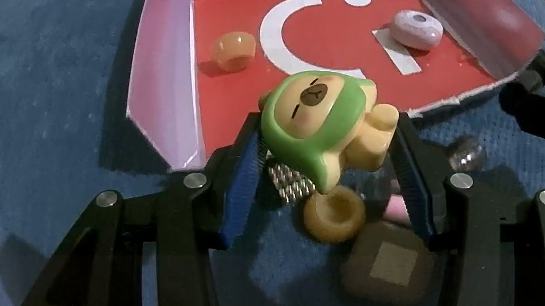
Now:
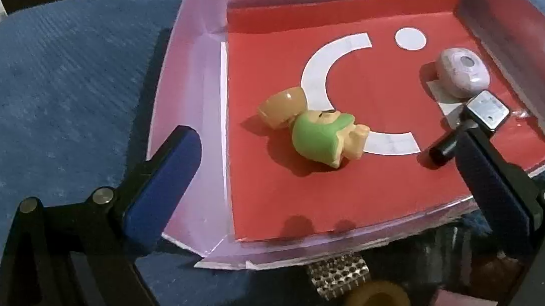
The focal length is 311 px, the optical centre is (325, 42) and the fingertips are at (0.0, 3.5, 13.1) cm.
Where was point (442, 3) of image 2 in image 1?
out of view
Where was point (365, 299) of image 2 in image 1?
[323, 202]
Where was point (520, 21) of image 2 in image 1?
out of view
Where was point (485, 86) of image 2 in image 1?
[434, 40]
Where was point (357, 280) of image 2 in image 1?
[313, 184]
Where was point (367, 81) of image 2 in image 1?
[318, 31]
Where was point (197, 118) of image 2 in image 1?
[171, 60]
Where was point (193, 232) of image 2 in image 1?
[167, 142]
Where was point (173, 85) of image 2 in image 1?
[150, 34]
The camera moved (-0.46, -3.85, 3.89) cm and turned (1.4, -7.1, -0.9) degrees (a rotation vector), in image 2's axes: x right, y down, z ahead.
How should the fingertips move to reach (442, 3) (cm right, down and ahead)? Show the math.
In image 1: out of view, so can't triangulate
Depth ≈ 33.8 cm
Right of the camera ≈ 13.4 cm
Down from the camera ≈ -4.4 cm
Offset = (right, down, depth) - fingertips = (13.4, -4.4, 33.8) - (0.0, 3.5, 13.1) = (13.4, -7.9, 20.7) cm
Between the fingers? no
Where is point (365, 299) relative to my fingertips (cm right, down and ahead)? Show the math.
In image 1: (323, 202)
Lens distortion: too large to triangulate
Depth ≈ 12.0 cm
Right of the camera ≈ 2.1 cm
Down from the camera ≈ 13.5 cm
Offset = (right, down, depth) - fingertips = (2.1, 13.5, 12.0) - (0.0, 3.5, 13.1) = (2.1, 10.0, -1.1) cm
Between the fingers? no
